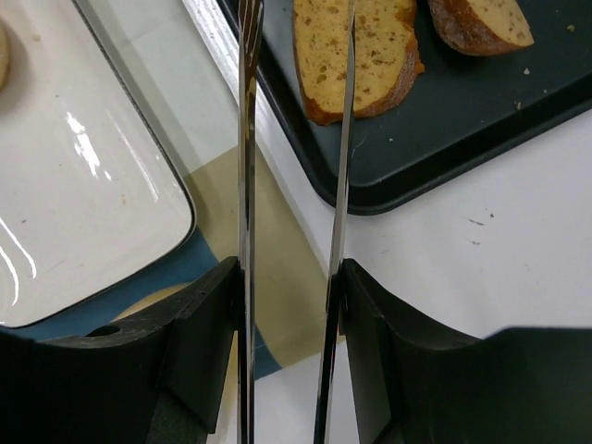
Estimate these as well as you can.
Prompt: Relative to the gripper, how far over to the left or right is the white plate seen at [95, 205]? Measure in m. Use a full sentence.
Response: The arm's lateral step to align the jaws with the white plate seen at [95, 205] is 0.126 m left.

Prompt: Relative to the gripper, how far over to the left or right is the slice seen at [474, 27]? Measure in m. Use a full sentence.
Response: The arm's lateral step to align the jaws with the slice seen at [474, 27] is 0.093 m right.

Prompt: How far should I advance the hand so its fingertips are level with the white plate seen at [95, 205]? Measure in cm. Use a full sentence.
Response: To be level with the white plate seen at [95, 205], the gripper must still advance 7.1 cm.

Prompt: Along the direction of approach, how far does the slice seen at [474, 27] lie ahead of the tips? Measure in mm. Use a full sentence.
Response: Looking down the gripper's axis, the fingertips are behind the slice seen at [474, 27] by 114 mm.

